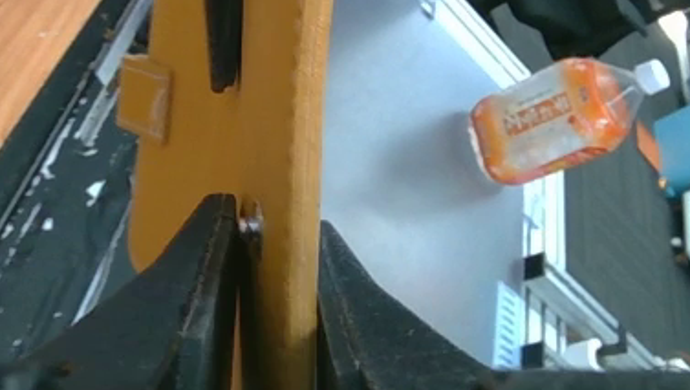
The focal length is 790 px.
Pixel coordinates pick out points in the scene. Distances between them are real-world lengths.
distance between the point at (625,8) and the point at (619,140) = 157 centimetres
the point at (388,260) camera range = 71 centimetres
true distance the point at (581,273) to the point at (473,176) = 219 centimetres
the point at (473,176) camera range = 88 centimetres
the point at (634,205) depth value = 358 centimetres
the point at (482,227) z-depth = 86 centimetres
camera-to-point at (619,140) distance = 83 centimetres
